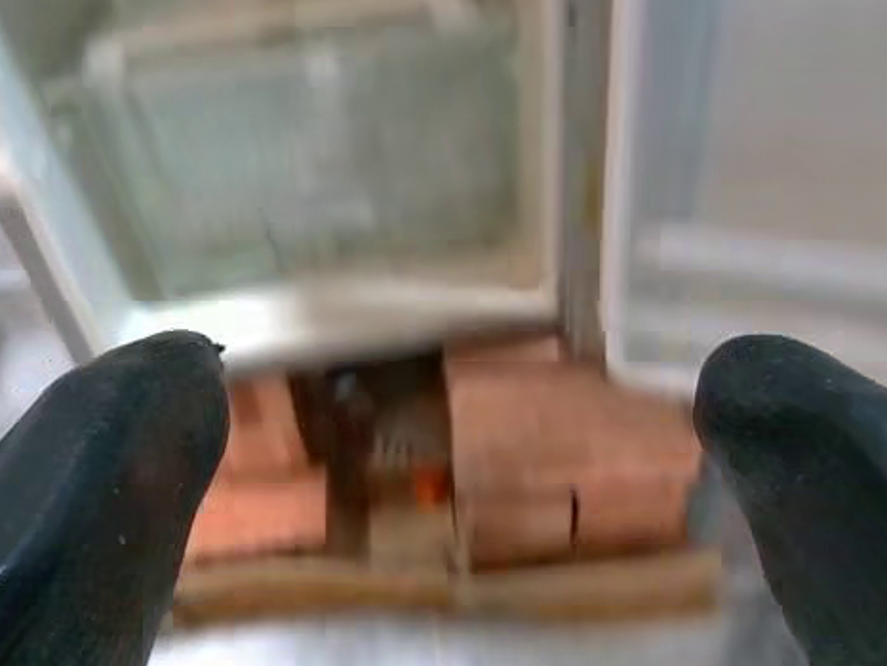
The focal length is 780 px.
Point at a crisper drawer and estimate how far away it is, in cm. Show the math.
Position in the image: (364, 149)
Opposite edges: (113, 182), (517, 131)
Span in pixels = √((517 - 113)² + (182 - 131)²) = 407 px
Physical span ≈ 34.8 cm
Distance from the camera = focal length · physical span / span in pixels = 780 · 34.8 / 407 = 66.7 cm
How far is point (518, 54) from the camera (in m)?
0.621
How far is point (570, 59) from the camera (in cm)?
52.4
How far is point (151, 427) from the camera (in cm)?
7.5
